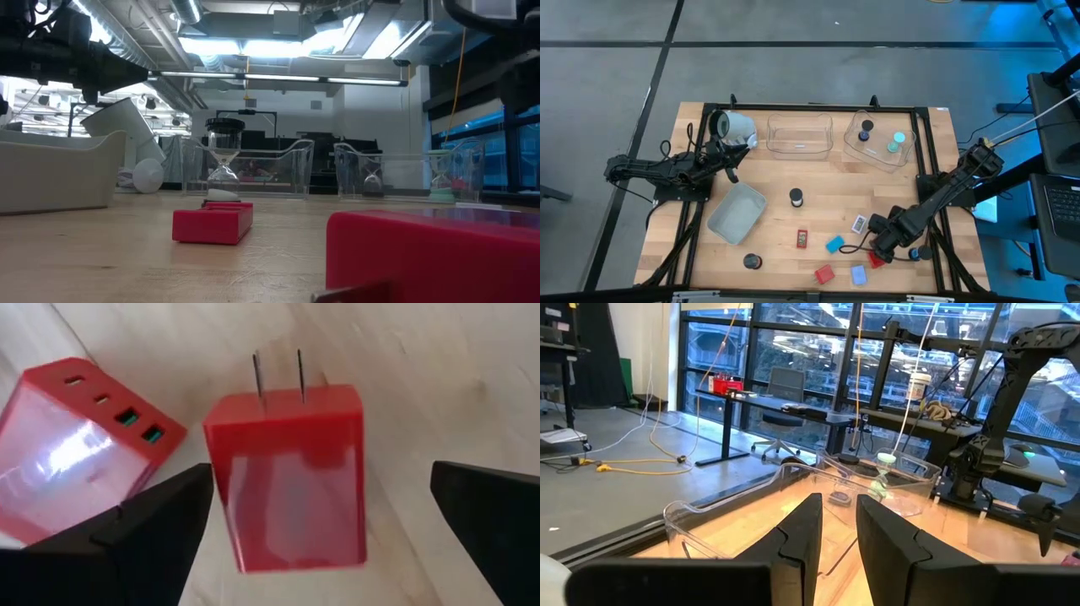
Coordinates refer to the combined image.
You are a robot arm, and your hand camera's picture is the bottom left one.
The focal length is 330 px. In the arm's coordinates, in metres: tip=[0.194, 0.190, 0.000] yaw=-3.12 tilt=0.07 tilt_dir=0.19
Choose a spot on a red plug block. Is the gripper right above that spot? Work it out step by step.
Red plug block: at (288, 474)
Spot straight below the gripper: (327, 478)
Offset right in the picture ~ -0.012 m
Offset up in the picture ~ 0.008 m
Picture right, in the arm's axes = (cos(yaw), sin(yaw)) = (cos(-3.12), sin(-3.12)) = (-1.000, -0.022)
Picture up, in the arm's axes = (-sin(yaw), cos(yaw)) = (0.022, -1.000)
Move = offset right * picture right + offset up * picture up = -0.012 * (-1.000, -0.022) + 0.008 * (0.022, -1.000) = (0.012, -0.008) m
New position = tip + move = (0.194, 0.190) + (0.012, -0.008) = (0.206, 0.182) m
Length of the move = sqrt(0.012**2 + (-0.008)**2) = 0.014 m
Lined up (within 0.02 m)? 0.014 < 0.02, so yes
